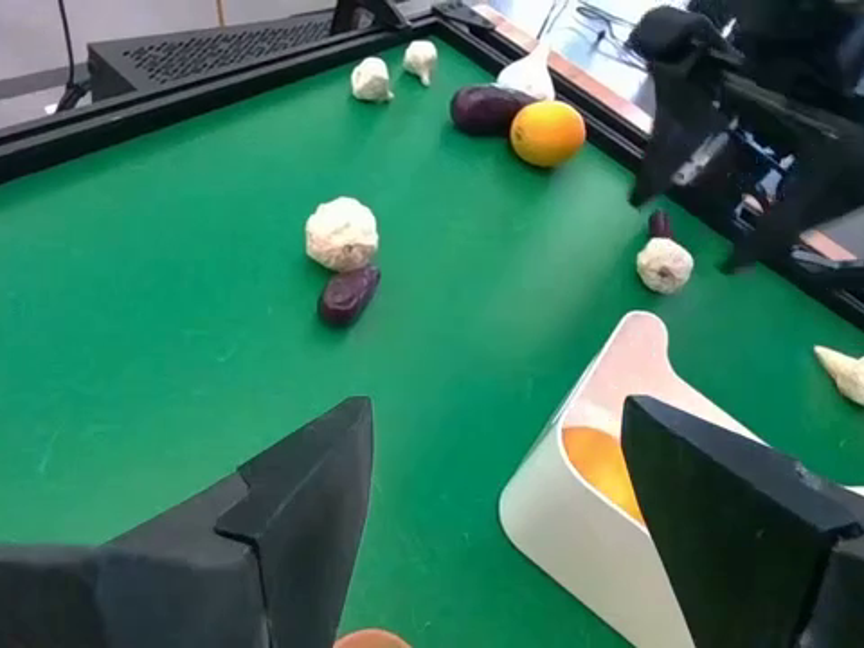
If you ran np.flipud on the photo, which side would the whitish garlic-like bulb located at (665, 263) appear on, left or right? Right.
Judged from the camera's view, is the sentence 'the whitish garlic-like bulb is not on the gripper's left' true or false? True.
